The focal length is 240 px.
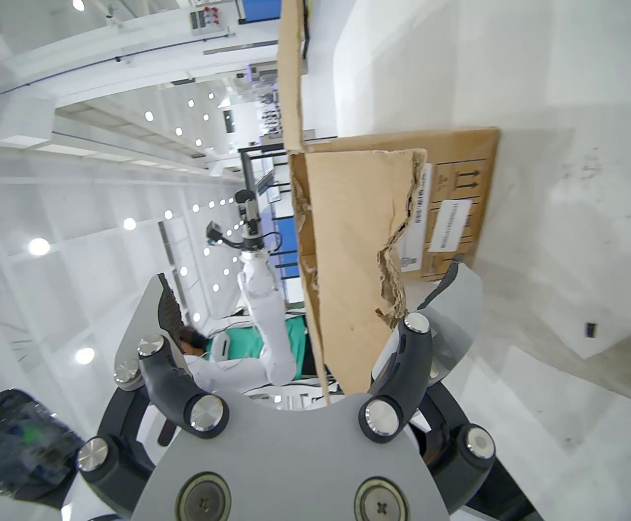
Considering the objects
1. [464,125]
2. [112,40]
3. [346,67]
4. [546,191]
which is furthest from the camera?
[112,40]

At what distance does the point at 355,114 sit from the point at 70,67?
4826 millimetres

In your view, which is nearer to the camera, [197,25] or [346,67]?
[346,67]

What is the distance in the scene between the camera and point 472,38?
0.183m

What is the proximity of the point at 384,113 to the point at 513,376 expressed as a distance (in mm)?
385

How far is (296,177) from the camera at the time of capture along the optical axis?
47.9cm

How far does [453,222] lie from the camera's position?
222 mm

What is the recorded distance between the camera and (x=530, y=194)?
0.164 m

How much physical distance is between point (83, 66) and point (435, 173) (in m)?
5.033

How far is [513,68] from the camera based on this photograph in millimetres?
154

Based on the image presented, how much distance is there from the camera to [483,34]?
17.1cm

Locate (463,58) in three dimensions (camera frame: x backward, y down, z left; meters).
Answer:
(-0.198, -0.176, -0.147)

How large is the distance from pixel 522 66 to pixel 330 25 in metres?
3.401

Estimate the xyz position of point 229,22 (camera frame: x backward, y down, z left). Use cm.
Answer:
(-342.9, -352.1, 111.8)

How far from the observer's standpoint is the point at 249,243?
605mm

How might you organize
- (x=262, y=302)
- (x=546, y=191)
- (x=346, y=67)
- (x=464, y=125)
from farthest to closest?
1. (x=262, y=302)
2. (x=346, y=67)
3. (x=464, y=125)
4. (x=546, y=191)

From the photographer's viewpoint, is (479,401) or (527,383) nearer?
(527,383)

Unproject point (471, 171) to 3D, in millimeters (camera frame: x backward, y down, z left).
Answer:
(-198, -70, -146)

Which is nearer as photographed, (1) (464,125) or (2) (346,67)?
(1) (464,125)

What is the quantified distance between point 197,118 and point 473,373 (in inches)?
286.83

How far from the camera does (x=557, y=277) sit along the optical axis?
15.2 centimetres

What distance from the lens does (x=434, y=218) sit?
222 millimetres

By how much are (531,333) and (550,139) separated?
0.148m
